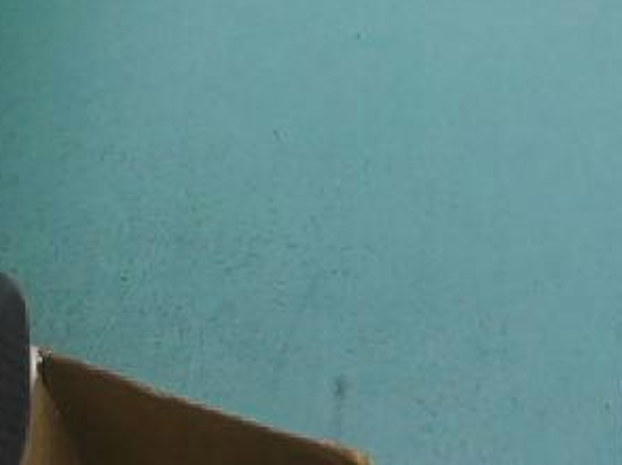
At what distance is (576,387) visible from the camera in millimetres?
535

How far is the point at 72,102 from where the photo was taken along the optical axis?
0.572m

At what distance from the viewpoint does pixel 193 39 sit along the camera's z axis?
1.974 ft

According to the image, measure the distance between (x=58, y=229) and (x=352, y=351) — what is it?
160 mm

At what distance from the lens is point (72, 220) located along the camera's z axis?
0.541 metres

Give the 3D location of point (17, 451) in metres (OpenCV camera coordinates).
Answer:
(-0.033, 0.024, 0.123)

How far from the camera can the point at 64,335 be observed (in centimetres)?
51.4

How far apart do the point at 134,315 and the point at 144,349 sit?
18 mm

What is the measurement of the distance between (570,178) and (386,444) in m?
0.187

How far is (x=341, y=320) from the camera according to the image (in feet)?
1.754

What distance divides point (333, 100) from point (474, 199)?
98 mm

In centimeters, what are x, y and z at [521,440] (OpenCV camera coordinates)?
(10.0, 9.8, 52.0)

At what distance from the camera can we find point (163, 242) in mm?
542

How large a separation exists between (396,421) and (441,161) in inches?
5.85

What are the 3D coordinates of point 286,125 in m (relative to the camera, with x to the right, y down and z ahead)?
(-0.014, -0.059, 0.582)

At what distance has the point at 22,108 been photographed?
56.7cm

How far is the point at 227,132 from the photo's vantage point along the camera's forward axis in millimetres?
576

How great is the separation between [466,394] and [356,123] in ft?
0.525
